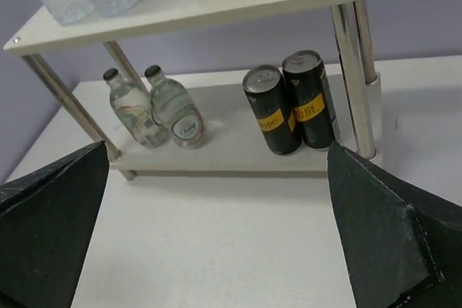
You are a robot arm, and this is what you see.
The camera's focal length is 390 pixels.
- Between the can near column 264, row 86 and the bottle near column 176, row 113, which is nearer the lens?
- the can
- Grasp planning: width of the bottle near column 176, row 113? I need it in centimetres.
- My estimate is 6.7 cm.
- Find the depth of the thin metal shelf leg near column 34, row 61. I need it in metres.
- The thin metal shelf leg near column 34, row 61 sits about 0.588 m away.
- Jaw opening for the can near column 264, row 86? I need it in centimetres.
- I'd estimate 5.0 cm.
